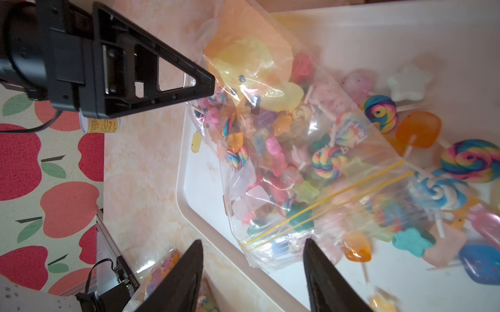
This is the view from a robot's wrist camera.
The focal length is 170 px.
In image space, the end effector points at the ziploc bag near (297, 151) after moving up.
The axial distance from the jaws to the ziploc bag near (297, 151) is 72 mm.
From the hand's current position, the ziploc bag near (297, 151) is to the right.
